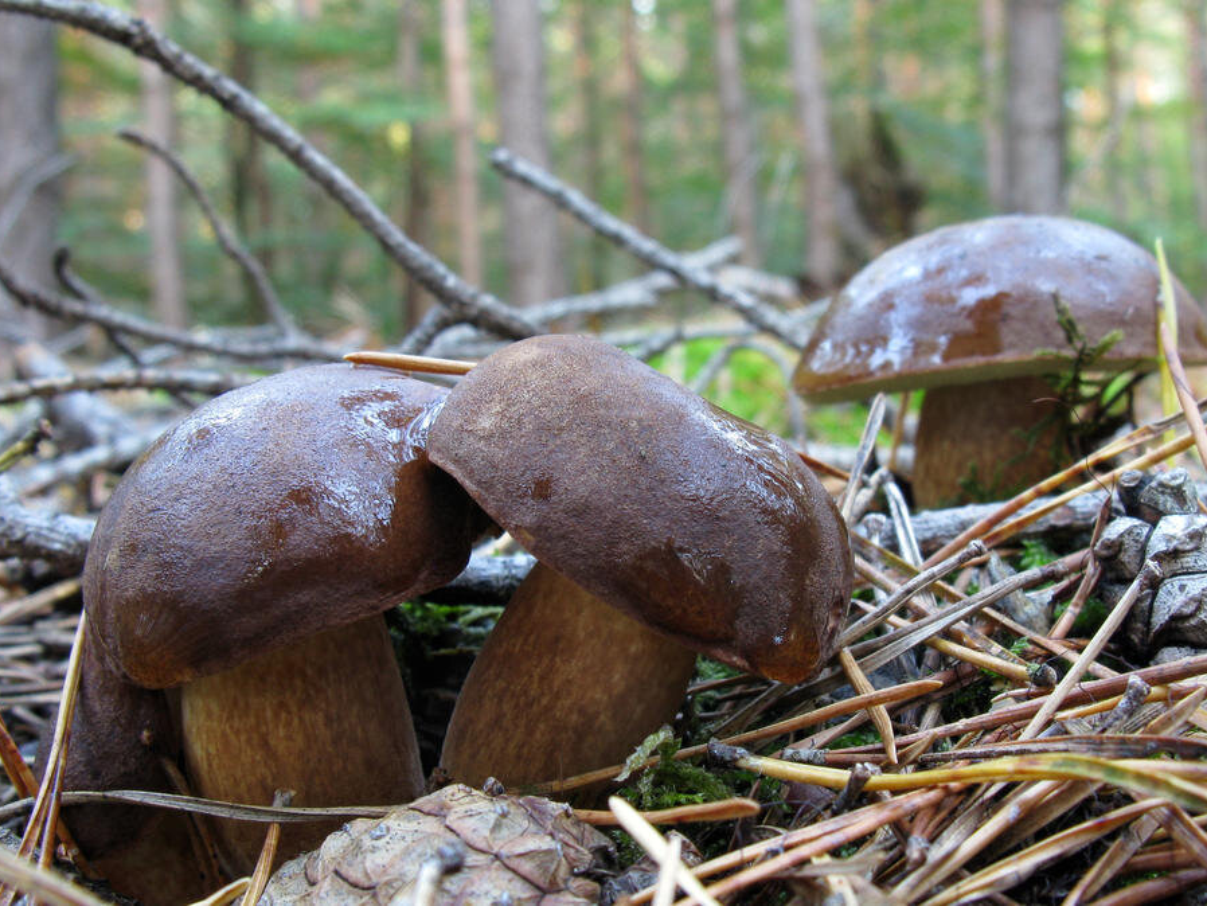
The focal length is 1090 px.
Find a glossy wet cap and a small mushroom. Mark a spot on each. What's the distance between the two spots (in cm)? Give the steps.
Glossy wet cap: pixel (652, 500), depth ~ 14.3 cm
Small mushroom: pixel (281, 588), depth ~ 14.4 cm
Difference in the image plane ~ 5.1 cm
Depth difference = 14.4 - 14.3 = 0.1 cm
Distance = sqrt(difference in the image plane**2 + depth difference**2) = sqrt(5.1**2 + 0.1**2) = 5.1 cm
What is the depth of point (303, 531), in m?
0.14
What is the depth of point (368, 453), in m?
0.15
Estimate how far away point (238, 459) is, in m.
0.15
